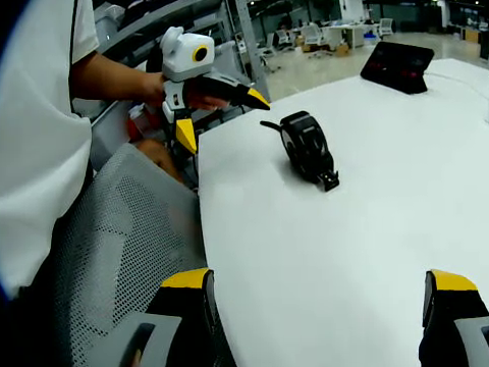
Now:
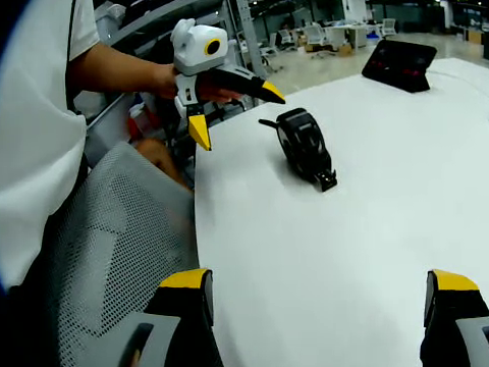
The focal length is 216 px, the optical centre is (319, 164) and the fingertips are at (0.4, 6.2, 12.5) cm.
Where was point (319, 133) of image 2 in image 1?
[322, 135]
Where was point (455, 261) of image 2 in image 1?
[455, 261]
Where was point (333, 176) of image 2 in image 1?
[335, 177]
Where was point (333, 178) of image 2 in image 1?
[336, 179]
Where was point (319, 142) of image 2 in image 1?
[322, 144]
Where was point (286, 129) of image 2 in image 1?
[290, 132]
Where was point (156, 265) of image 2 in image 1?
[162, 266]
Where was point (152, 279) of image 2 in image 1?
[159, 280]
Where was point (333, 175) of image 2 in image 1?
[335, 175]
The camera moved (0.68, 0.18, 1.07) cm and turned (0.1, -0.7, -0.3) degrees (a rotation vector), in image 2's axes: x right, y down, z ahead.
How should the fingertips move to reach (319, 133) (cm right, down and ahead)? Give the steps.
In image 1: (322, 135)
Lens distortion: small
Without the rotation = (322, 135) rotated by (-0.1, 0.7, 0.3) degrees = (325, 135)
Shift in x = 325 − 319 = 6 px, too small to triangulate
Depth by eye ≈ 26.8 cm
Right of the camera ≈ 0.0 cm
Down from the camera ≈ -4.0 cm
Offset = (right, down, depth) − fingertips = (0.0, -4.0, 26.8) − (0.4, 6.2, 12.5) = (-0.4, -10.2, 14.3) cm
Would the fingertips close on that exact spot? no
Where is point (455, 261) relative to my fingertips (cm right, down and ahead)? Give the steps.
In image 1: (455, 261)
Lens distortion: too large to triangulate
Depth by eye ≈ 16.9 cm
Right of the camera ≈ 13.6 cm
Down from the camera ≈ 9.7 cm
Offset = (right, down, depth) − fingertips = (13.6, 9.7, 16.9) − (0.4, 6.2, 12.5) = (13.2, 3.5, 4.4) cm
Would the fingertips close on that exact spot? no
